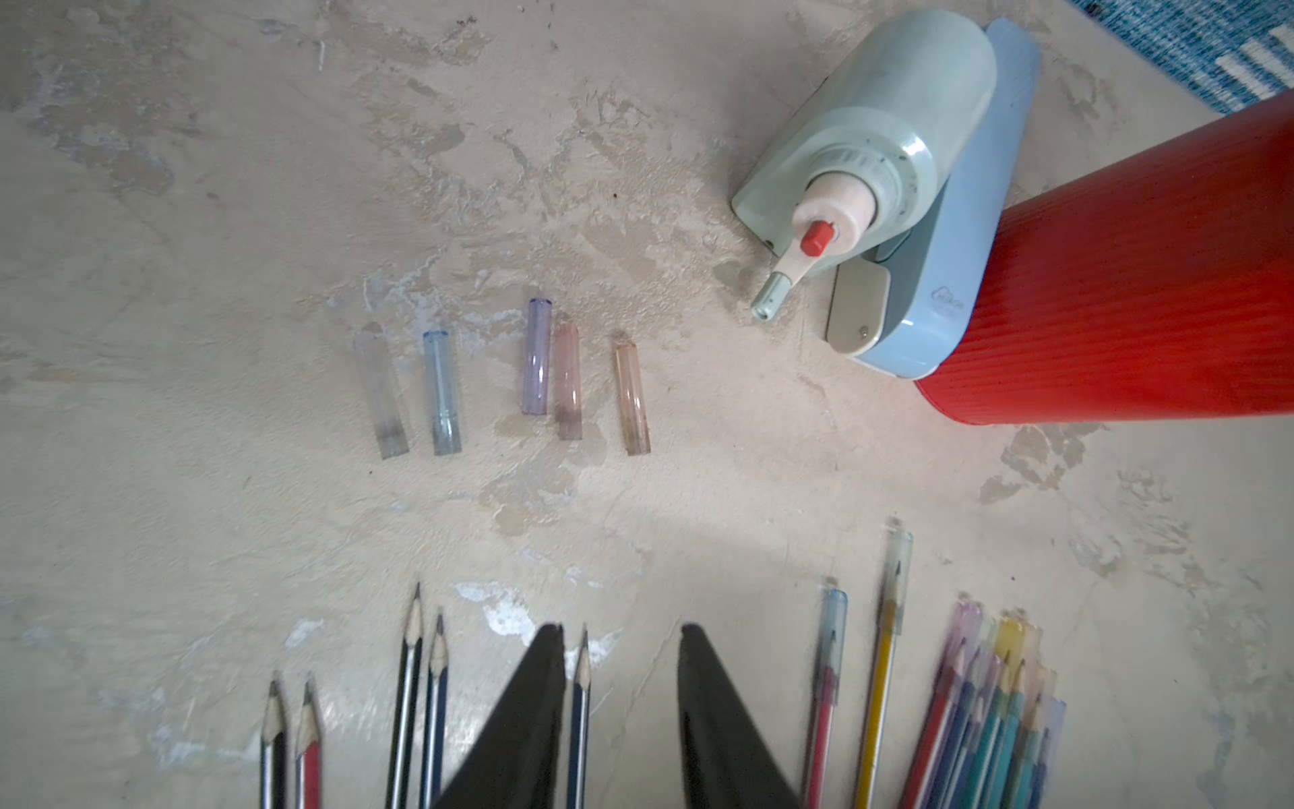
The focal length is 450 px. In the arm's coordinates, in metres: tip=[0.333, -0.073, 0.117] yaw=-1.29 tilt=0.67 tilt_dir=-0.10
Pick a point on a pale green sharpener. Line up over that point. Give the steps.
Pale green sharpener: pixel (887, 122)
Spot straight below the gripper: (561, 557)
Offset right in the picture ≈ 0.092 m
Offset up in the picture ≈ 0.139 m
Picture right, in the arm's axes = (cos(yaw), sin(yaw)) = (cos(-1.29), sin(-1.29)) = (0.277, -0.961)
Picture up, in the arm's axes = (-sin(yaw), cos(yaw)) = (0.961, 0.277)
Move = offset right * picture right + offset up * picture up = 0.092 * (0.277, -0.961) + 0.139 * (0.961, 0.277) = (0.159, -0.050) m
Target = tip + move = (0.333, -0.073) + (0.159, -0.050) = (0.492, -0.123) m
Length of the move = sqrt(0.159^2 + (-0.050)^2) = 0.167 m
Lined up before moving (within 0.02 m)? 0.167 >= 0.02, so no
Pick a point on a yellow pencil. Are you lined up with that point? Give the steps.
Yellow pencil: pixel (900, 541)
Spot straight below the gripper: (561, 557)
Offset right in the picture ≈ 0.173 m
Offset up in the picture ≈ -0.001 m
Picture right, in the arm's axes = (cos(yaw), sin(yaw)) = (cos(-1.29), sin(-1.29)) = (0.277, -0.961)
Picture up, in the arm's axes = (-sin(yaw), cos(yaw)) = (0.961, 0.277)
Move = offset right * picture right + offset up * picture up = 0.173 * (0.277, -0.961) + (-0.001) * (0.961, 0.277) = (0.047, -0.167) m
Target = tip + move = (0.333, -0.073) + (0.047, -0.167) = (0.380, -0.240) m
Length of the move = sqrt(0.047^2 + (-0.167)^2) = 0.173 m
Lined up (within 0.02 m)? 0.173 >= 0.02, so no
